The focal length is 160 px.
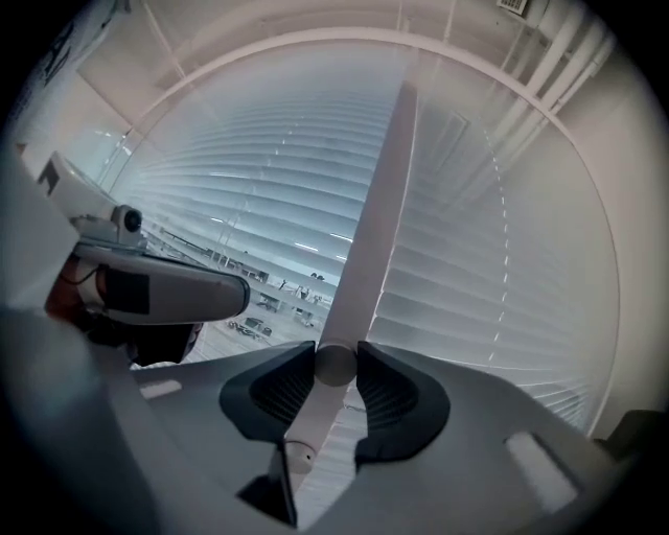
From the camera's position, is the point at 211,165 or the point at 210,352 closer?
the point at 210,352

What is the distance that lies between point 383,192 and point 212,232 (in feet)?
0.72

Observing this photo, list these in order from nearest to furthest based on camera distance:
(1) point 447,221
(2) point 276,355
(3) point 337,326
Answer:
(2) point 276,355
(3) point 337,326
(1) point 447,221

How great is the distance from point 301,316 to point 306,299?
0.02 metres

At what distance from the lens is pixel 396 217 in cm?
12.9

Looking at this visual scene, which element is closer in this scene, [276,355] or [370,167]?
[276,355]

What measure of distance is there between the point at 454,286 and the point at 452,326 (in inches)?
1.61

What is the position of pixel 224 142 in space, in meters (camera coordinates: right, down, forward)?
(-0.212, -0.232, 0.217)

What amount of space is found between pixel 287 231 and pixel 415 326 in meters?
0.16

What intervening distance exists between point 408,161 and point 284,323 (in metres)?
0.20

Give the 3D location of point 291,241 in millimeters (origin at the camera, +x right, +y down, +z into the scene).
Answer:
(-48, -25, 166)

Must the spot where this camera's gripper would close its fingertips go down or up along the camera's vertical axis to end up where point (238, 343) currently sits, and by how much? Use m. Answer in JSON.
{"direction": "down", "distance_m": 0.035}

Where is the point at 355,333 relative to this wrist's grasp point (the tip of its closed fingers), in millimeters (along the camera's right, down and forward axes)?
(23, 0, 9)

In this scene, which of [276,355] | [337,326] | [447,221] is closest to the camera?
[276,355]

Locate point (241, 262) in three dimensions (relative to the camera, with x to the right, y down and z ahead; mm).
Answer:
(-110, -2, 170)

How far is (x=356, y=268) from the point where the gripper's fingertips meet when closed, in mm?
56

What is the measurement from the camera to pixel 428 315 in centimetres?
13.7

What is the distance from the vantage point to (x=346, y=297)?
0.11 meters

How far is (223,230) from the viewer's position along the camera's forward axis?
7.06 inches

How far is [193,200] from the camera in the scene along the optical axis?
0.20 m

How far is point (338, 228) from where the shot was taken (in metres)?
0.17

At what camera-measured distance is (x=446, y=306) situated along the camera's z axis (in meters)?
0.14

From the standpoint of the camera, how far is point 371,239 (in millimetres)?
125

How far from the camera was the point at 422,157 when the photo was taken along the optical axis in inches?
6.69

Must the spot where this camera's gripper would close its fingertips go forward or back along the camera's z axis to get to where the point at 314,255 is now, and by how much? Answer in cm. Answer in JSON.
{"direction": "forward", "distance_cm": 5.5}

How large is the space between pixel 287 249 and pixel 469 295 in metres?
0.20
